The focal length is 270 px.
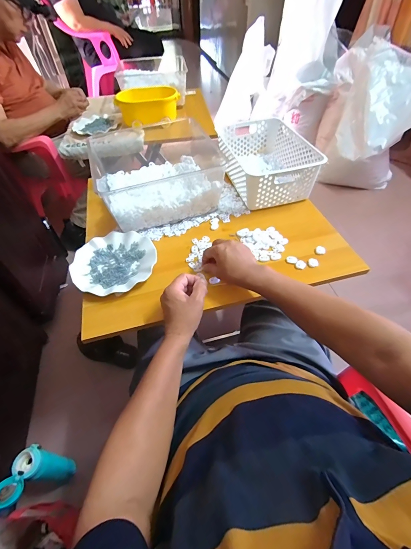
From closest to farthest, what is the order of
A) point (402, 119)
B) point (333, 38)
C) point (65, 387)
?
point (65, 387) → point (402, 119) → point (333, 38)

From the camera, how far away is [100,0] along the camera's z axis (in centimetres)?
198.4

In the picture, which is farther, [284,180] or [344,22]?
[344,22]

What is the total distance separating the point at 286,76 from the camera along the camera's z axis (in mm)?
1849

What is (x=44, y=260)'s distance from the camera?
3.552 feet

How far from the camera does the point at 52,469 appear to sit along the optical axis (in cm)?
67.5

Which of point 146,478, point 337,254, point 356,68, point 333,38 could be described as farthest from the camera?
point 333,38

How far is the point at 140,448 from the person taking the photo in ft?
1.085

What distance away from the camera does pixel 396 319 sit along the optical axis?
106.4cm

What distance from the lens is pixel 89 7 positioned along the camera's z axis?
1.939 m

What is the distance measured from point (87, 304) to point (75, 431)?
0.576m

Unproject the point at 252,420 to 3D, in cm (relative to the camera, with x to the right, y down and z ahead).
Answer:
(5.5, 17.4, 32.4)

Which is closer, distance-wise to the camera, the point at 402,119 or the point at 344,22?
the point at 402,119

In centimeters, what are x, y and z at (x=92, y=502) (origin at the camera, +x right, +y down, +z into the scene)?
(-12.0, 24.1, 28.5)

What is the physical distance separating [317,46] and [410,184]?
99.7 cm

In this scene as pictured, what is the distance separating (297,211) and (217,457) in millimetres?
624

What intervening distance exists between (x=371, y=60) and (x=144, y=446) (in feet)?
6.241

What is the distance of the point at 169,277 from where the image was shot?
583mm

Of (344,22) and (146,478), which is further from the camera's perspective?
(344,22)

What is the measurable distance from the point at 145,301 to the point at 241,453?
1.094ft

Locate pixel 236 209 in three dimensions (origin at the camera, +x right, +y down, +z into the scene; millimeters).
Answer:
(80, -171, 722)

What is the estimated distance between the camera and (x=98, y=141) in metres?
1.030

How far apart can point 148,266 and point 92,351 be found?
0.565 m
